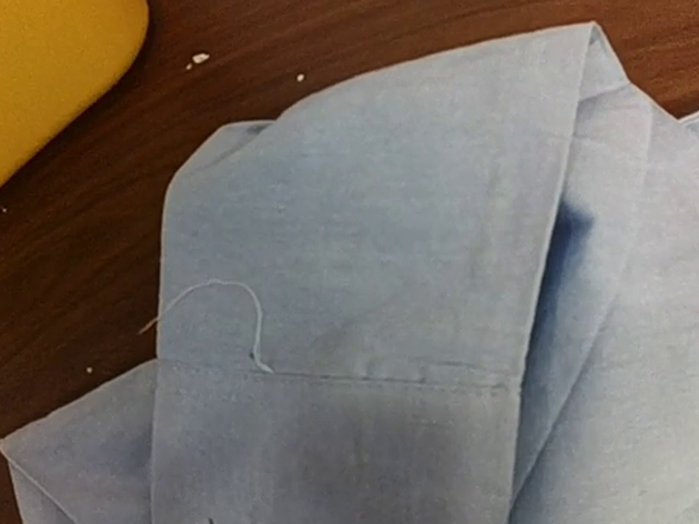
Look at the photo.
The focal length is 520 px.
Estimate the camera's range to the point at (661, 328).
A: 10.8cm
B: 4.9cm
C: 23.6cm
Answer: A
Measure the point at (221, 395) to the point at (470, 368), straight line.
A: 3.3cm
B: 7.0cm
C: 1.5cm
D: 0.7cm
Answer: B
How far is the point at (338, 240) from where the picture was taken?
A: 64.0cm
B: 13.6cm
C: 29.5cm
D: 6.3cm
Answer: B
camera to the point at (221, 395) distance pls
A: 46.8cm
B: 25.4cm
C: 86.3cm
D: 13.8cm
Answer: D
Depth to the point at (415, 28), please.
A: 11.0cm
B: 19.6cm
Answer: B
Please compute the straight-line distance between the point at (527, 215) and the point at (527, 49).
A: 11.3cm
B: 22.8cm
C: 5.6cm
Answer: C
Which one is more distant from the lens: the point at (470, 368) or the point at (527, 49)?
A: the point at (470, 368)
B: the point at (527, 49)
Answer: B
